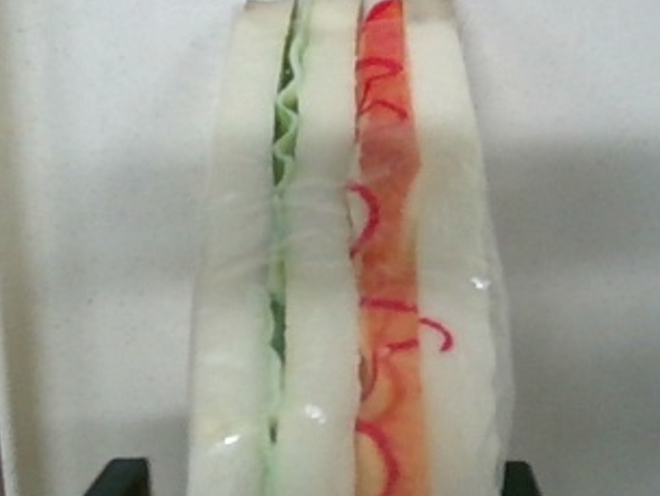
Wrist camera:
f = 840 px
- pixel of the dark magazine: not visible
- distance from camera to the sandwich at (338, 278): 14.3 cm
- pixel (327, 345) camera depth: 13.5 cm
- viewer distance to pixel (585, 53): 19.1 cm
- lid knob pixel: lid knob not found
